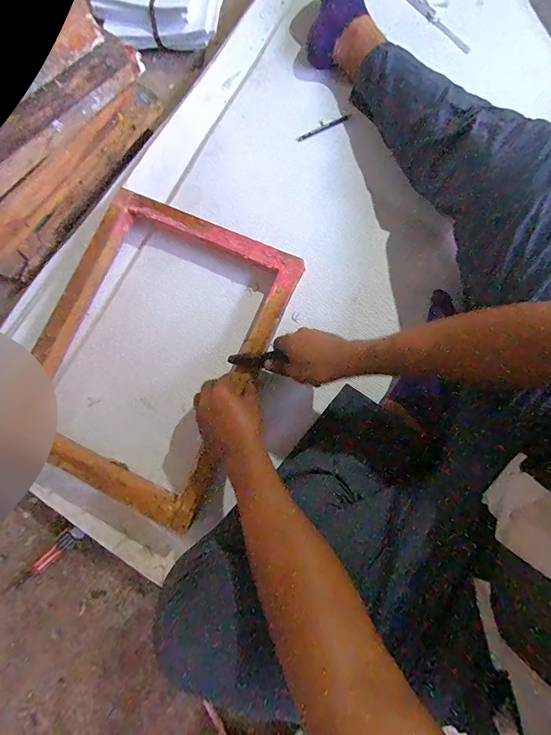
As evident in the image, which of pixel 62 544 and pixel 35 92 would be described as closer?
pixel 35 92

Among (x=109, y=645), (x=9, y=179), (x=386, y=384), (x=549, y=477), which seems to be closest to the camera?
(x=549, y=477)

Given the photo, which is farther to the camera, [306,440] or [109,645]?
[109,645]

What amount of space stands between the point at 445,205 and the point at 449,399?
296mm

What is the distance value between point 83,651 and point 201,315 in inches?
21.78

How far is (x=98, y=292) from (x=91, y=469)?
29.1cm

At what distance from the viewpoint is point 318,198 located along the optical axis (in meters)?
0.602

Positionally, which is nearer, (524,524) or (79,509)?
(524,524)

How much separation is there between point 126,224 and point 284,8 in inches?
21.24

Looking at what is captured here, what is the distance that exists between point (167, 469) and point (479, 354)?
471mm

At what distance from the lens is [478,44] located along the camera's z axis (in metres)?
0.569

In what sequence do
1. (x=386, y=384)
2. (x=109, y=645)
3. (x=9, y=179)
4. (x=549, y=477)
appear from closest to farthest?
(x=549, y=477), (x=386, y=384), (x=9, y=179), (x=109, y=645)

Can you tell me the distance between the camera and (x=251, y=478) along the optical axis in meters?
0.470

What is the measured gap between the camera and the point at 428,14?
580 mm

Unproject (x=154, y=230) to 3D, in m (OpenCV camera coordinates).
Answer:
(-0.216, -0.247, 0.590)

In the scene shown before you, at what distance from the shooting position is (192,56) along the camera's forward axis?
66.0 cm

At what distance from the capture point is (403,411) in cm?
43.1

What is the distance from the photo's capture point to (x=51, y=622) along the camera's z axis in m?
0.619

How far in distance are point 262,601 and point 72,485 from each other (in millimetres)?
372

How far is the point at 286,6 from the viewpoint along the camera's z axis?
60.2 centimetres

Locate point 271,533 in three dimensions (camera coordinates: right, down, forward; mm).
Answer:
(-5, 184, 432)

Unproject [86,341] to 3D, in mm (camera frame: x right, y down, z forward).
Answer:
(-327, -50, 599)

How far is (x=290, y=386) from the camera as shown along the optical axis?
495 mm
